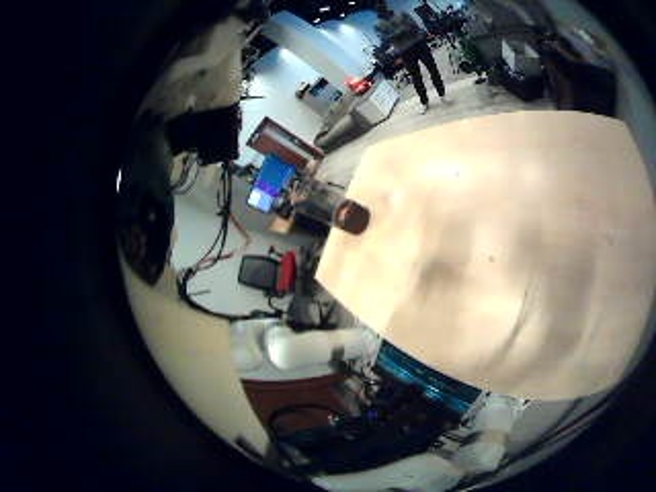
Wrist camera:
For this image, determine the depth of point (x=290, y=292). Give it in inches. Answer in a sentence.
Seen from the camera, point (x=290, y=292) lies at a depth of 57.8 in.

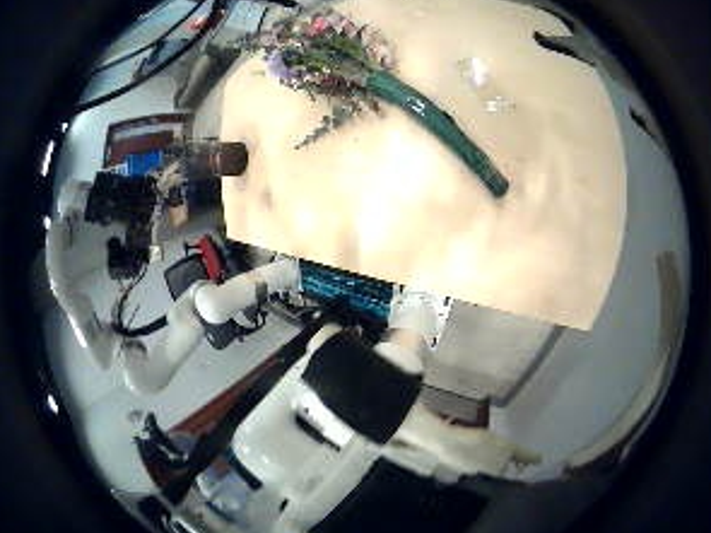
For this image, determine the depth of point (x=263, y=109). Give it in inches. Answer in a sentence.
Seen from the camera, point (x=263, y=109) lies at a depth of 15.6 in.

